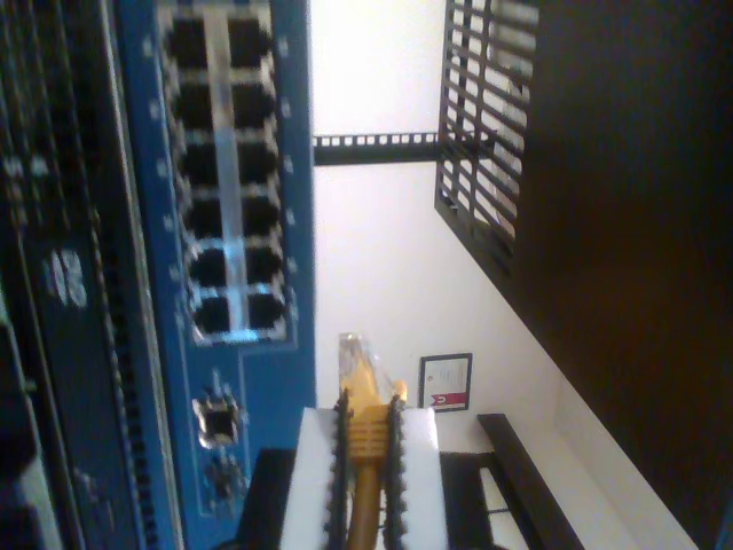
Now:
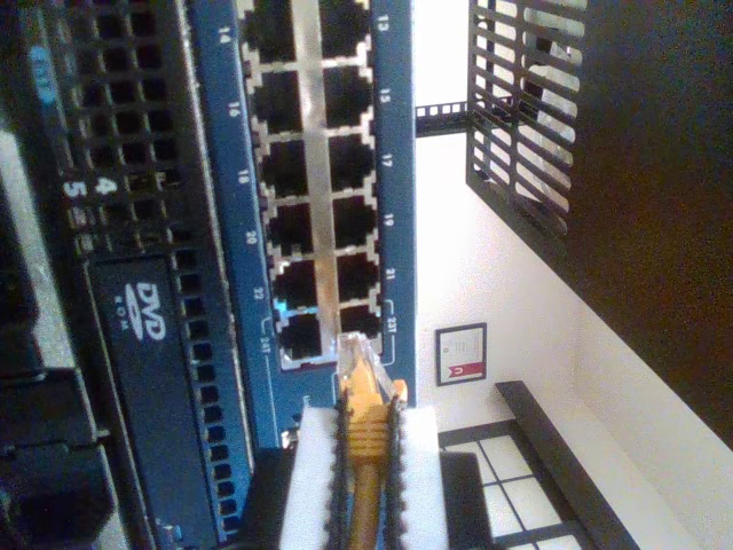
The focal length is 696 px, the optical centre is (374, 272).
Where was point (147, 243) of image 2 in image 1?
[72, 219]
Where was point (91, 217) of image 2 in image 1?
[25, 192]
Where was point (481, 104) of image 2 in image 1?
[452, 136]
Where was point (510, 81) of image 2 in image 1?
[474, 115]
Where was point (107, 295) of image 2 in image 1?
[36, 262]
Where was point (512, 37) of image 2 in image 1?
[476, 73]
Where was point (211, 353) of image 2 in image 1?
[126, 322]
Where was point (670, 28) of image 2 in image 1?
[598, 72]
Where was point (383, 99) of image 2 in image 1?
[284, 112]
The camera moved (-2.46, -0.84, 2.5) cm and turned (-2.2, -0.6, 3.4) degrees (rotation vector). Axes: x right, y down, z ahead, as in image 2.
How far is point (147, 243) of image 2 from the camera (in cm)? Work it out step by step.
In image 1: (72, 219)
Lens distortion: small
With the camera's turn undone = (72, 219) rotated by (2.2, 0.6, -3.4) degrees = (76, 210)
Parallax in x = 76 - 147 = -71 px
Pixels from centre = 76 - 374 = -298 px
Depth = (focal length · move right - pixels from centre · move ahead) / parallax = (696 · (-2.46) - (-298) · 2.5) / (-71) = (-1712.16 - (-745)) / (-71) = -967.16 / (-71) = 13.6 cm
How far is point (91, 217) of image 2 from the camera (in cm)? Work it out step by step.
In image 1: (25, 192)
Lens distortion: small
With the camera's turn undone = (25, 192) rotated by (2.2, 0.6, -3.4) degrees = (28, 186)
Parallax in x = 28 - 91 = -63 px
Pixels from centre = 28 - 374 = -346 px
Depth = (focal length · move right - pixels from centre · move ahead) / parallax = (696 · (-2.46) - (-346) · 2.5) / (-63) = (-1712.16 - (-865)) / (-63) = -847.16 / (-63) = 13.4 cm
